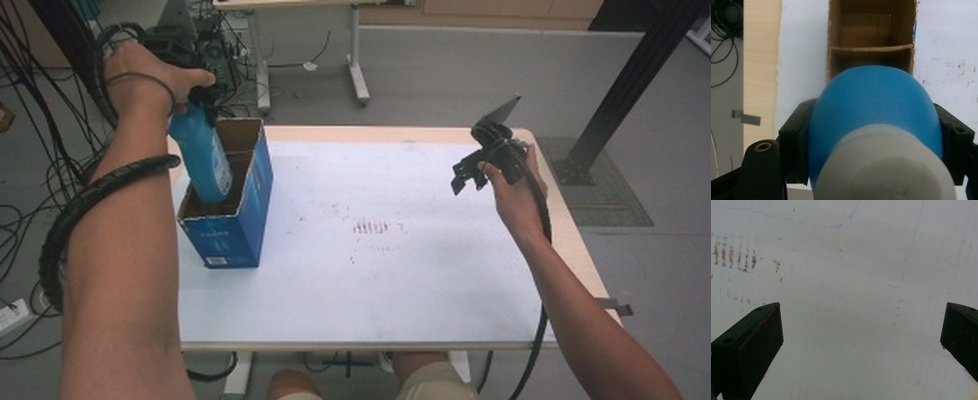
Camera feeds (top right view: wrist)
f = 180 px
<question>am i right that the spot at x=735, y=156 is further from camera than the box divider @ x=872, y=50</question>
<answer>Yep.</answer>
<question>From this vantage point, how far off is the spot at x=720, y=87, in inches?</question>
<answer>43.8 inches.</answer>
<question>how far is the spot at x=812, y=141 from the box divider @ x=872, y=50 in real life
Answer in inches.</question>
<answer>6.0 inches.</answer>
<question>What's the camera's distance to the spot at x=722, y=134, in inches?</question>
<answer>44.9 inches.</answer>
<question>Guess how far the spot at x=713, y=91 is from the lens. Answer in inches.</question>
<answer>44.0 inches.</answer>
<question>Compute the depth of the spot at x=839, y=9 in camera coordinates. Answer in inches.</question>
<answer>11.9 inches.</answer>
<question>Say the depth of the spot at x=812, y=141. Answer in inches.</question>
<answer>3.1 inches.</answer>
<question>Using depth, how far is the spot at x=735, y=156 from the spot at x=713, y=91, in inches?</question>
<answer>16.5 inches.</answer>
